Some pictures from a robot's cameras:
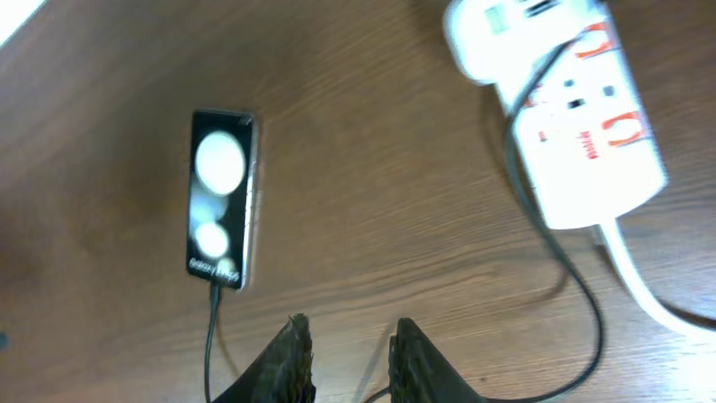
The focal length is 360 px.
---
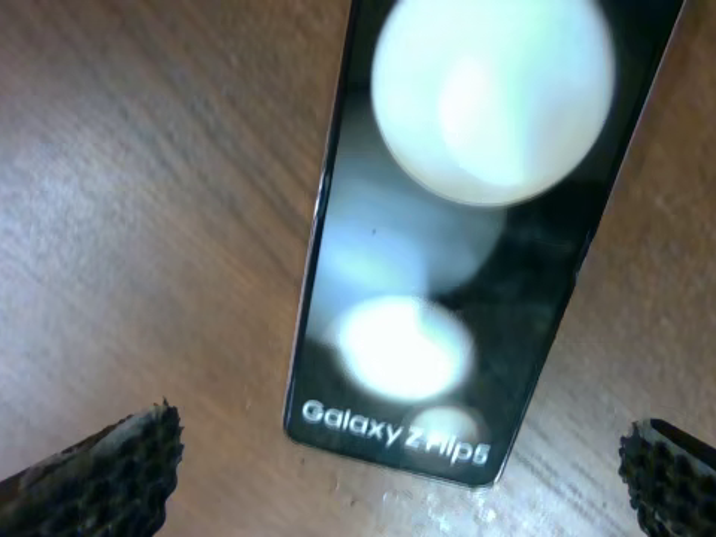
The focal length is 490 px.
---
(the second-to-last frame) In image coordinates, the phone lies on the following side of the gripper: left.
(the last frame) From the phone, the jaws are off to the left as seen in the photo.
